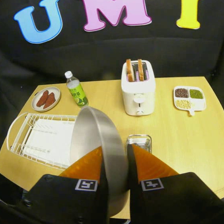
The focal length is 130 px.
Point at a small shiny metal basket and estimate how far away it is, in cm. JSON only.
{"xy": [139, 141], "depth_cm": 37.9}
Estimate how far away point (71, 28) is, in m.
0.553
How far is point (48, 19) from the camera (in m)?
0.493
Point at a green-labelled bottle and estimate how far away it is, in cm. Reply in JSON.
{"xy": [76, 89], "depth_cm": 50.9}
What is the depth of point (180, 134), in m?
0.417
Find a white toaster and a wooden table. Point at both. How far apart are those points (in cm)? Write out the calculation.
White toaster: pixel (138, 92), depth ≈ 41.4 cm
Wooden table: pixel (195, 140), depth ≈ 38.3 cm
Offset in the image plane ≈ 29.0 cm
Depth offset = 41.4 - 38.3 = 3.1 cm
Total distance = √(offset in the image plane² + depth offset²) = √(29.0² + 3.1²) = 29.2 cm
